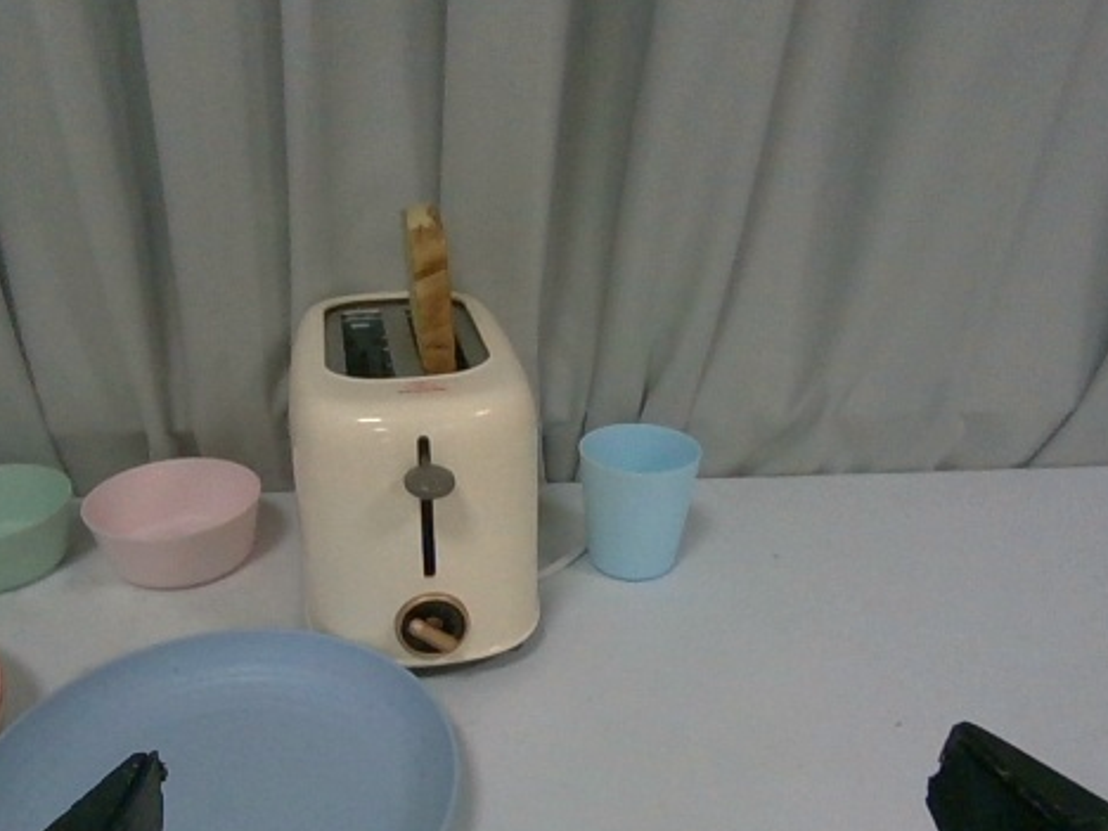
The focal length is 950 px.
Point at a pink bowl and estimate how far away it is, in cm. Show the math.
Pixel: (188, 500)
Endpoints: (84, 523), (254, 523)
Apparent span = 254 - 84 = 170 px
Actual span ≈ 11.3 cm
Distance = focal length * actual span / apparent span = 950 * 11.3 / 170 = 63.1 cm
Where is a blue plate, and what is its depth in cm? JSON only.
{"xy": [308, 754], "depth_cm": 47.7}
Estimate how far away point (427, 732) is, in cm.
46.3
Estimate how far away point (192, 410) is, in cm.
68.1
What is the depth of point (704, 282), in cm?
62.6
